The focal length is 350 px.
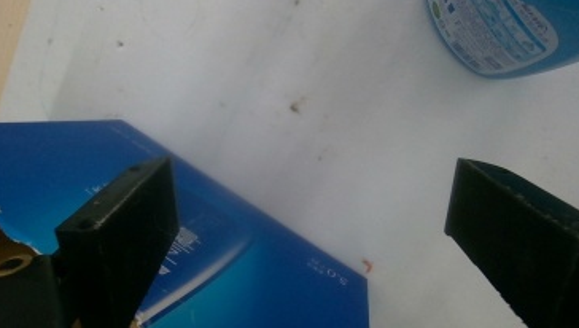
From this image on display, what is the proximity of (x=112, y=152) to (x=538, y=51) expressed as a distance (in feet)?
0.802

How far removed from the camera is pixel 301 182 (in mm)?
273

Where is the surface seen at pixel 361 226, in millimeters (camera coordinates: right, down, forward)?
(56, 49, 271)

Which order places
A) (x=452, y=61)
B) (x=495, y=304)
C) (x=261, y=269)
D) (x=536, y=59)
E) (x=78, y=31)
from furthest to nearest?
(x=78, y=31)
(x=495, y=304)
(x=452, y=61)
(x=261, y=269)
(x=536, y=59)

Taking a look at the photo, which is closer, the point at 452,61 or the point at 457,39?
the point at 457,39

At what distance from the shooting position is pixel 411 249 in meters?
0.267

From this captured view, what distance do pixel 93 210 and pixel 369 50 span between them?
0.725ft

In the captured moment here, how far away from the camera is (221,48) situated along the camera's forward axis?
0.266 m

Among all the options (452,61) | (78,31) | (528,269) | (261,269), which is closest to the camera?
(528,269)

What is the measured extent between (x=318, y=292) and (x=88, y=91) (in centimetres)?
25.3

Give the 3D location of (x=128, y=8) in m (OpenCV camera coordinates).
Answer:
(-0.131, -0.126, 0.274)

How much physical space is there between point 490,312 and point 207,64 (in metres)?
0.290

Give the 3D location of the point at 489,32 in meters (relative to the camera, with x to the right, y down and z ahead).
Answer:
(0.099, -0.065, 0.174)

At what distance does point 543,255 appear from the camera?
0.230 ft

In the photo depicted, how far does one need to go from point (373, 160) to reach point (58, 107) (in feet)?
0.912

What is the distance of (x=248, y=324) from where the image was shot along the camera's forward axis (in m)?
0.161

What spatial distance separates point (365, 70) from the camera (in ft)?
0.819

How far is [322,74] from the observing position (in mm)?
255

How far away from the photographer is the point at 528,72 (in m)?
0.181

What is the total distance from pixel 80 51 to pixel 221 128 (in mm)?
142

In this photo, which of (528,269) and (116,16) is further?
(116,16)

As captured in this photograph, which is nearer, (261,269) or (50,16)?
(261,269)

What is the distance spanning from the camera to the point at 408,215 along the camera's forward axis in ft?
0.863
